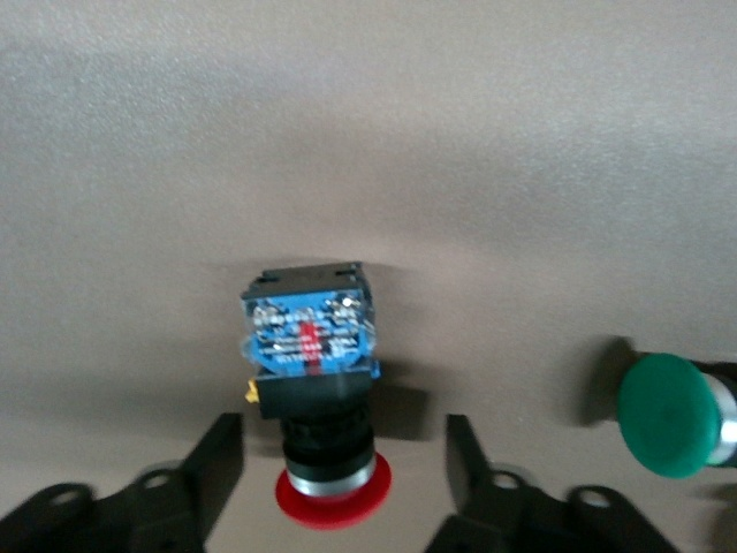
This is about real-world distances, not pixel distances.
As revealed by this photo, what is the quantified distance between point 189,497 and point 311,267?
71 millimetres

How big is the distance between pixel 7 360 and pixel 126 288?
0.169 ft

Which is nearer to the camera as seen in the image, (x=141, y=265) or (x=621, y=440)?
(x=141, y=265)

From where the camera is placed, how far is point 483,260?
14.4 centimetres

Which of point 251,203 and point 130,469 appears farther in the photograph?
point 130,469

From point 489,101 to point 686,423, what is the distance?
4.40 inches

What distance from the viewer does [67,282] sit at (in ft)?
0.469

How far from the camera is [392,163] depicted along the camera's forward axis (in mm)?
134

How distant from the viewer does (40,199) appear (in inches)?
5.31

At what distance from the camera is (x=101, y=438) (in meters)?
0.162

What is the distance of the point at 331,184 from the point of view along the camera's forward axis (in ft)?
0.444

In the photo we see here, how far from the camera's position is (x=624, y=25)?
0.406ft

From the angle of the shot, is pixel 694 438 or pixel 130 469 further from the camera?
pixel 130 469

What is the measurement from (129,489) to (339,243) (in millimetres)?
86

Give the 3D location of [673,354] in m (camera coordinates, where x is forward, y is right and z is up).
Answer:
(0.156, 0.106, -0.026)

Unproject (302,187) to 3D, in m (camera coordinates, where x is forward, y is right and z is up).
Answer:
(0.135, -0.021, 0.029)

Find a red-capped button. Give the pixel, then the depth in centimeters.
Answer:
[317,403], 12.7 centimeters

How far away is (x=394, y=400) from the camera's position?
16.0cm
